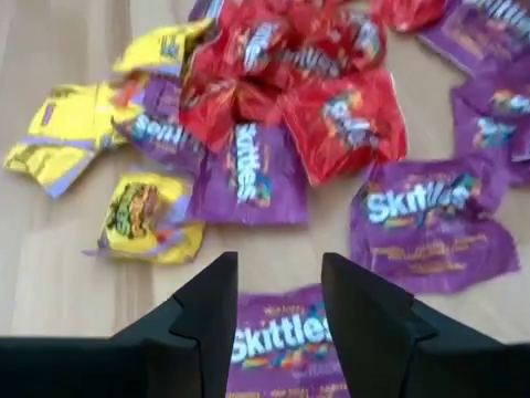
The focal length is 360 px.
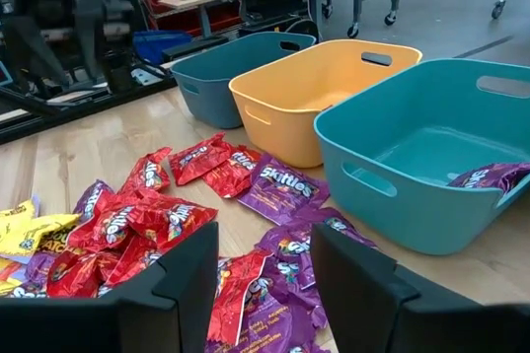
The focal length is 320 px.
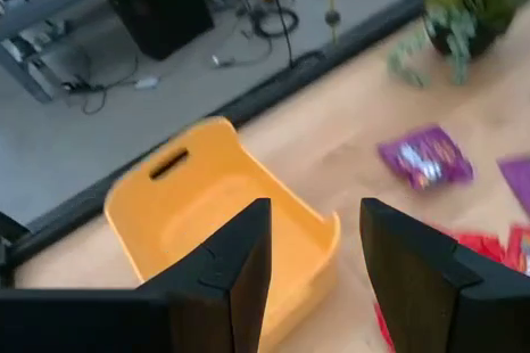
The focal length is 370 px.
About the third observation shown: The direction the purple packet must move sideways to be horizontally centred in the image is left.
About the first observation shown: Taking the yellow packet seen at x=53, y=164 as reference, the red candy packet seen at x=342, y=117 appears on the right side in the photo.
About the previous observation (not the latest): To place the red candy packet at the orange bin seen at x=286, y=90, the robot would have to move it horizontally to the right in the image.
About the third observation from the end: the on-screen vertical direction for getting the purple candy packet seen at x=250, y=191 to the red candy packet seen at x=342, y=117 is up
